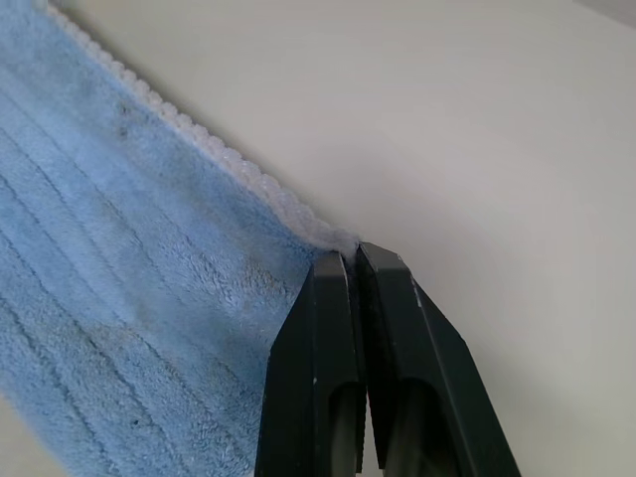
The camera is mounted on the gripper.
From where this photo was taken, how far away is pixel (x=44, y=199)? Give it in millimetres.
The camera is 122 millimetres from pixel (x=44, y=199).
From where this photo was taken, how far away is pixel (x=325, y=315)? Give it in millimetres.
The camera is 66 millimetres from pixel (x=325, y=315).
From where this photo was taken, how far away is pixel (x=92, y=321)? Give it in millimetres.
The camera is 104 millimetres from pixel (x=92, y=321).
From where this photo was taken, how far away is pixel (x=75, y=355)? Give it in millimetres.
The camera is 99 millimetres from pixel (x=75, y=355).
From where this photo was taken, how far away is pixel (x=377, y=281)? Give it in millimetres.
The camera is 72 millimetres from pixel (x=377, y=281).
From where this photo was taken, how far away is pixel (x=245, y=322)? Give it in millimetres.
The camera is 99 millimetres from pixel (x=245, y=322).
